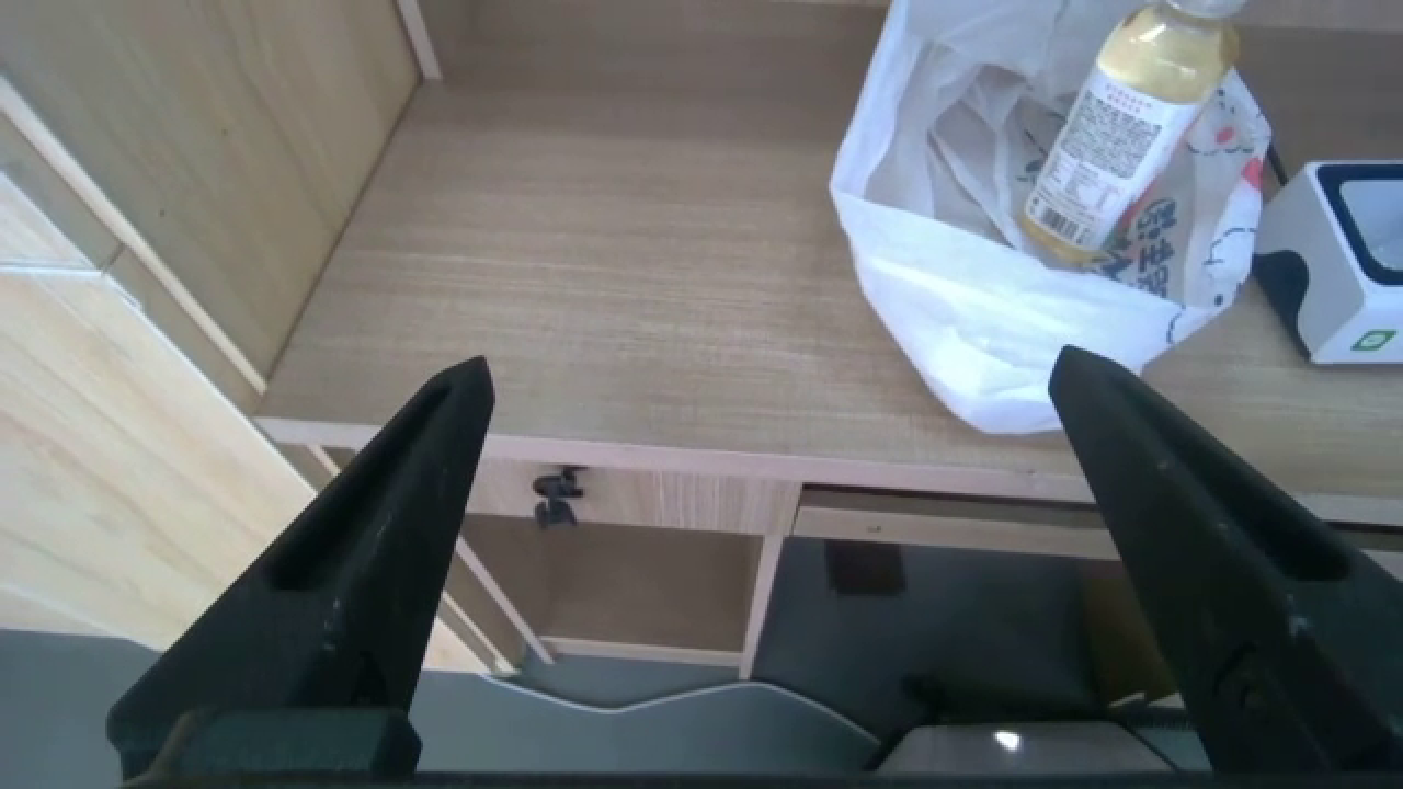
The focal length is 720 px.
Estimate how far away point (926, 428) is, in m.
0.396
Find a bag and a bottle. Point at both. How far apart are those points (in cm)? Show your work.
Bag: pixel (981, 62), depth ≈ 52.7 cm
Bottle: pixel (1167, 58), depth ≈ 36.1 cm
Offset in the image plane ≈ 8.3 cm
Depth offset = 52.7 − 36.1 = 16.6 cm
Total distance = √(offset in the image plane² + depth offset²) = √(8.3² + 16.6²) = 18.6 cm
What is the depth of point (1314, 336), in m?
0.414
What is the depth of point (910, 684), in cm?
98.2
